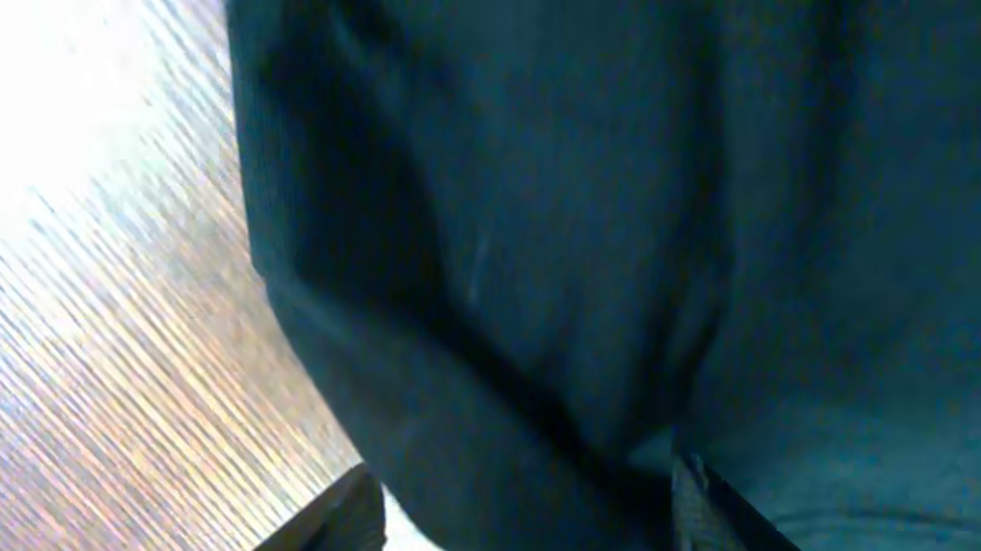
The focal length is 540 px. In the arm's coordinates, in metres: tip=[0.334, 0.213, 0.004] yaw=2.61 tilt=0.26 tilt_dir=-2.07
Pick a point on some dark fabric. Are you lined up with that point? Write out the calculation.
Dark fabric: at (646, 224)
Spot straight below the gripper: (506, 469)
Error right in the picture ≈ 0.025 m
Error up in the picture ≈ 0.047 m
Picture right, in the arm's axes = (cos(yaw), sin(yaw)) = (cos(2.61), sin(2.61)) = (-0.862, 0.507)
Picture up, in the arm's axes = (-sin(yaw), cos(yaw)) = (-0.507, -0.862)
Move = error right × picture right + error up × picture up = 0.025 × (-0.862, 0.507) + 0.047 × (-0.507, -0.862) = (-0.045, -0.028) m
Target = tip + move = (0.334, 0.213) + (-0.045, -0.028) = (0.289, 0.185) m
Length of the move = √((-0.045)² + (-0.028)²) = 0.053 m
Lined up (within 0.02 m)? 0.053 ≥ 0.02, so no
